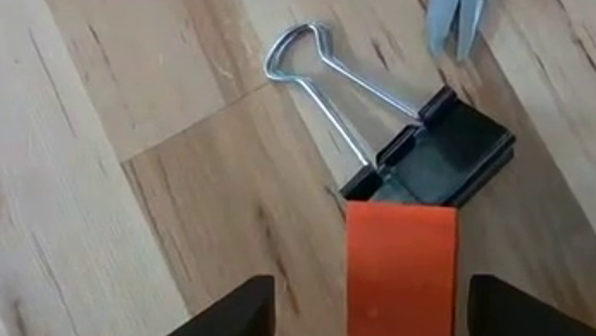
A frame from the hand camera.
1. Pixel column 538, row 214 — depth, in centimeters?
11.8 cm or so.
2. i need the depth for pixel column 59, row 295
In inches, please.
The camera is 5.4 in from pixel column 59, row 295.
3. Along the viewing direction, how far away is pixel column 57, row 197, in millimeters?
About 141 mm.
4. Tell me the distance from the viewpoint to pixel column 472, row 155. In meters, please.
Approximately 0.113 m.
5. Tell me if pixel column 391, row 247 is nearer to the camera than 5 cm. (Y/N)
N
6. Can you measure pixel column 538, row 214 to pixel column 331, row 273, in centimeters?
Straight line: 4.7 cm.
